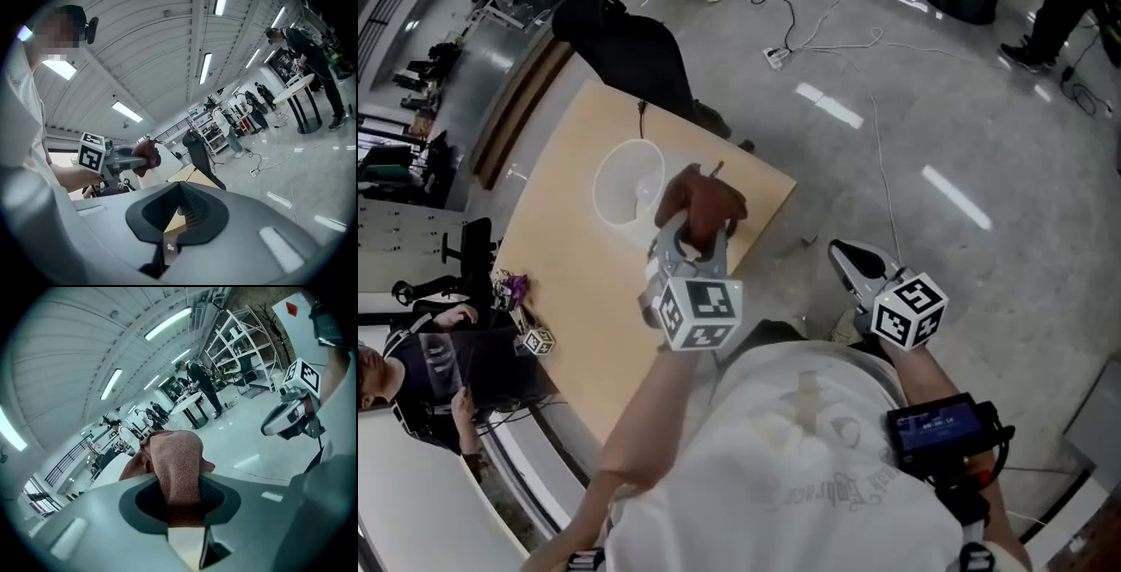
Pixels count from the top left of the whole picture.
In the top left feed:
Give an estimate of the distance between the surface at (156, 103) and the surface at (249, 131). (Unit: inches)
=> Approximately 162.7 in.
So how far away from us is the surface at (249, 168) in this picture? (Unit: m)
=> Approximately 1.309 m.
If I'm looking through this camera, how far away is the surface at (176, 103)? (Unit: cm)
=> Approximately 385.4 cm.
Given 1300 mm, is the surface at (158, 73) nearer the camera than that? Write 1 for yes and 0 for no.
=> 0
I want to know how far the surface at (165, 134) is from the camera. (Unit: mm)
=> Approximately 4432 mm.
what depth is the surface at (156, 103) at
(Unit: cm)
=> Approximately 305.4 cm.
